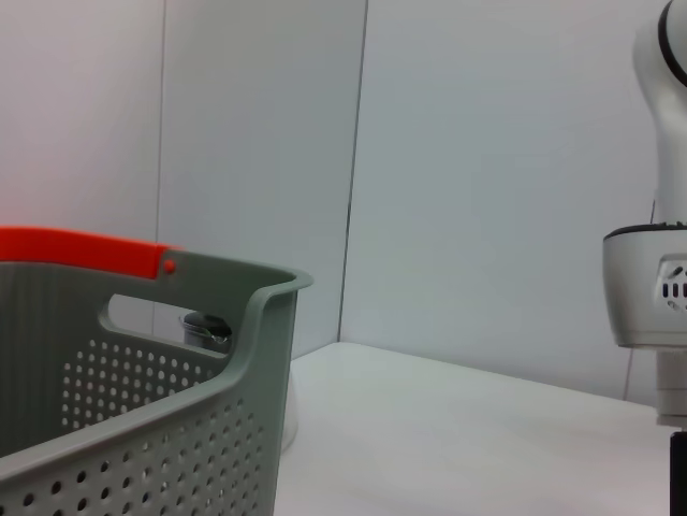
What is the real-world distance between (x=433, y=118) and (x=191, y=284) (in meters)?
0.552

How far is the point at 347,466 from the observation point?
56.1cm

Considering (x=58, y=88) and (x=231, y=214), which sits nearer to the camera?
(x=58, y=88)

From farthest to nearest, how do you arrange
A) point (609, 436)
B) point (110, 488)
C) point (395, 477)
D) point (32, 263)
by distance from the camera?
point (609, 436), point (395, 477), point (32, 263), point (110, 488)

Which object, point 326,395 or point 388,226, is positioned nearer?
point 326,395

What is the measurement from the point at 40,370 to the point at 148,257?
0.117 m

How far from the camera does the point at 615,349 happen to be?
0.816 metres

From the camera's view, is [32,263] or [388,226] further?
[388,226]

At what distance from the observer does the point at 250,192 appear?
2.351 ft

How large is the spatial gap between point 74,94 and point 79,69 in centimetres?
1.9

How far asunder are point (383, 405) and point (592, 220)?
34.9 centimetres

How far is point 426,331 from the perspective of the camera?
0.910 m

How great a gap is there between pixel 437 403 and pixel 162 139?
40.5cm

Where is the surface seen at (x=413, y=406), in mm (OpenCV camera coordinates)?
(85, 158, 718)

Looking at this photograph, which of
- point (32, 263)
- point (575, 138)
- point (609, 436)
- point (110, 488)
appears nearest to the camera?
point (110, 488)

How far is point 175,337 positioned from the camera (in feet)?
2.106

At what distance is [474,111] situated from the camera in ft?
2.807

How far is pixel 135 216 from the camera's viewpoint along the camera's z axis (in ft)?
1.873

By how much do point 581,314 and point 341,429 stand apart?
369 mm

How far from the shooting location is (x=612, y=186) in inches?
31.48

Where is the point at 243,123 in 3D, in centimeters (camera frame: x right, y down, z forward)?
(-9.8, -14.6, 68.8)

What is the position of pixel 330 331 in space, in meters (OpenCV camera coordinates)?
(-0.009, 0.099, 0.936)

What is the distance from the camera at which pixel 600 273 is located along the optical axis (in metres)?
0.814
